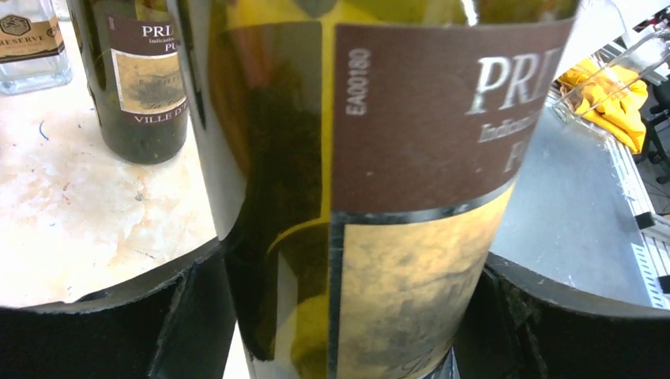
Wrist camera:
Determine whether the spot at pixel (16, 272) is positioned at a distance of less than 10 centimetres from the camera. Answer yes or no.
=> No
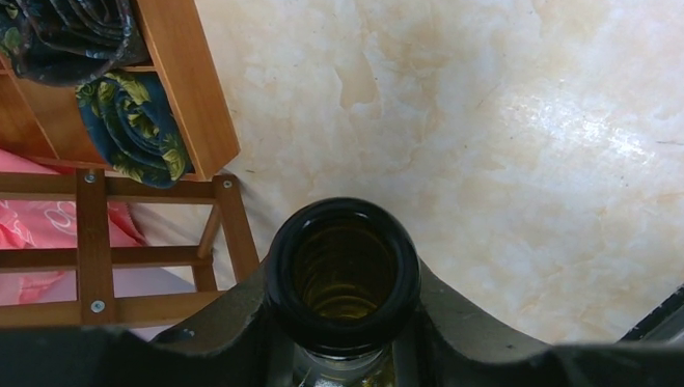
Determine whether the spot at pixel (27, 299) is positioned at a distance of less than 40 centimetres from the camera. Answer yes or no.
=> No
